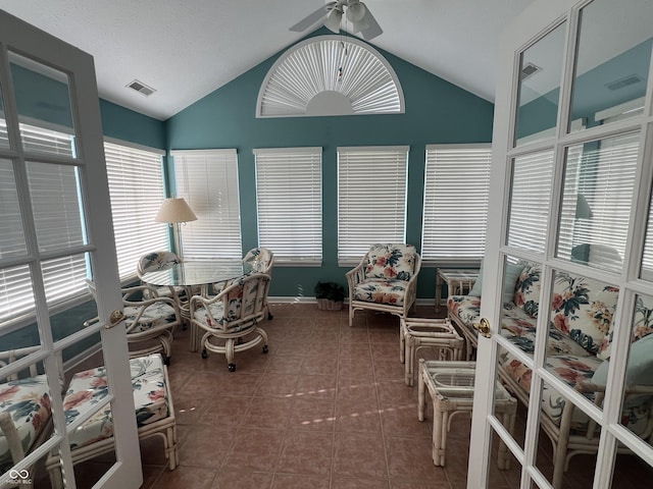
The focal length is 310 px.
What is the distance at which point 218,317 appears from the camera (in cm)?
268

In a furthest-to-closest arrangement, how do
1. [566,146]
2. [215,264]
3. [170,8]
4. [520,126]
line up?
1. [215,264]
2. [170,8]
3. [520,126]
4. [566,146]

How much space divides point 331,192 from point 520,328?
3.31 m

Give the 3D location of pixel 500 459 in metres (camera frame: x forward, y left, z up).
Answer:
(1.21, -0.68, -0.84)

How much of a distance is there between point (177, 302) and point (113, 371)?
5.91ft

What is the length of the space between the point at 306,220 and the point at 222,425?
108 inches

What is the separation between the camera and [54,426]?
1.12 meters

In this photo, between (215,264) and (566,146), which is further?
(215,264)

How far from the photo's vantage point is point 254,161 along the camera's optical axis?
4.20 meters

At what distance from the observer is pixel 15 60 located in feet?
3.21

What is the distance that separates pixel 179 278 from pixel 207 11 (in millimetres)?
2395

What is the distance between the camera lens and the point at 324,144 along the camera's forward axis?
4.12 metres

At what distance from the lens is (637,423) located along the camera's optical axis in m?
0.70

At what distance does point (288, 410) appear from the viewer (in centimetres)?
222

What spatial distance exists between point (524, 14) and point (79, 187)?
66.8 inches

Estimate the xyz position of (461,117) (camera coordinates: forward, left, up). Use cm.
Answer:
(396, -172, 161)

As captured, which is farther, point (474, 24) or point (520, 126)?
point (474, 24)

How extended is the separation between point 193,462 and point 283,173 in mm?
3274

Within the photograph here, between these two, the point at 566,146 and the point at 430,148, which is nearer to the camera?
the point at 566,146

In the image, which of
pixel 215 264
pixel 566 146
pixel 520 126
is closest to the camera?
pixel 566 146

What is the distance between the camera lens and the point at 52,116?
3.64ft

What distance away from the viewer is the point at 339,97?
3969 mm

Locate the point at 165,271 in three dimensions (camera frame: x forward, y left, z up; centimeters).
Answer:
(342, 176, -30)
